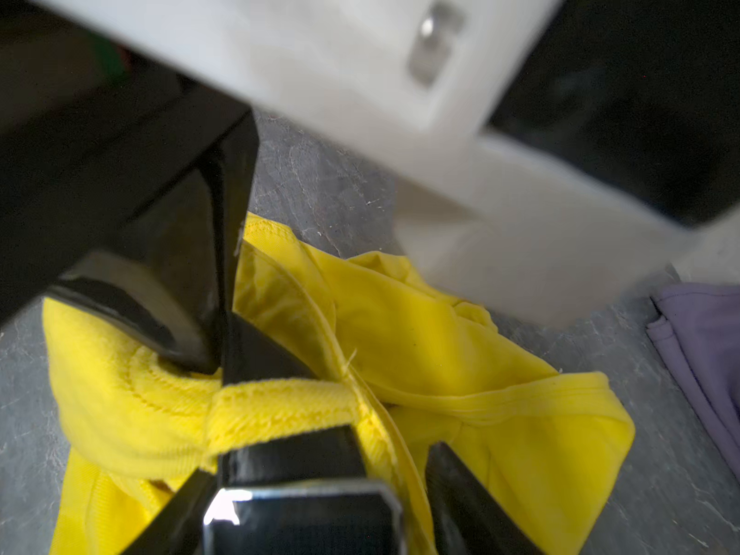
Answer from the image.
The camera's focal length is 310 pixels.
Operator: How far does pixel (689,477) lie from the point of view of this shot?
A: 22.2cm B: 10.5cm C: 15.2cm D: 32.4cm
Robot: D
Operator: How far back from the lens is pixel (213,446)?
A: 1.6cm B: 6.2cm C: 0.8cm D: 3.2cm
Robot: B
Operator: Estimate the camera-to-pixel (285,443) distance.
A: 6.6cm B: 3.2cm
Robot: A
